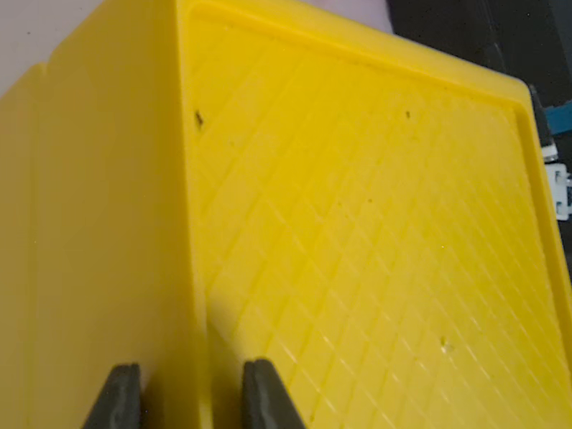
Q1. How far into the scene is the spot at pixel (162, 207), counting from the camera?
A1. 0.091 m.

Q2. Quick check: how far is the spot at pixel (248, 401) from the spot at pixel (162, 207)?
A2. 0.035 m.

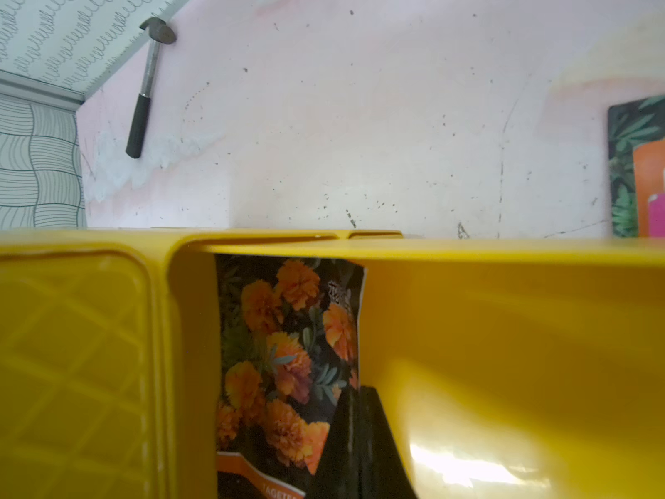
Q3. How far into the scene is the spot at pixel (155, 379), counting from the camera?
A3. 0.066 m.

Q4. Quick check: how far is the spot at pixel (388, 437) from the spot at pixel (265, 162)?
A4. 0.241 m.

